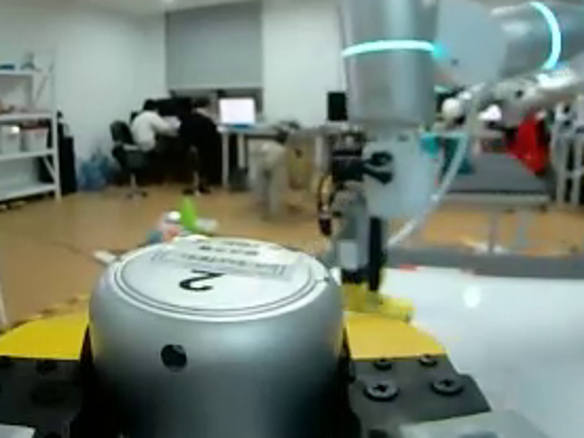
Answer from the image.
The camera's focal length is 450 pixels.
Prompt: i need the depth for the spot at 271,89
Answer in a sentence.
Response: The z-distance from the camera to the spot at 271,89 is 5.282 meters.

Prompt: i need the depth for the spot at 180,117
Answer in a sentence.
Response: The z-distance from the camera to the spot at 180,117 is 5.273 meters.

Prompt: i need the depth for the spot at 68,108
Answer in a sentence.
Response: The z-distance from the camera to the spot at 68,108 is 4.810 meters.

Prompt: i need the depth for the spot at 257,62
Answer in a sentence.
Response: The z-distance from the camera to the spot at 257,62 is 5.237 meters.

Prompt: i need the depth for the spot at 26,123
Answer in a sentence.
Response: The z-distance from the camera to the spot at 26,123 is 4.306 meters.

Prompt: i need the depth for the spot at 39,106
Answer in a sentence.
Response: The z-distance from the camera to the spot at 39,106 is 4.517 meters.

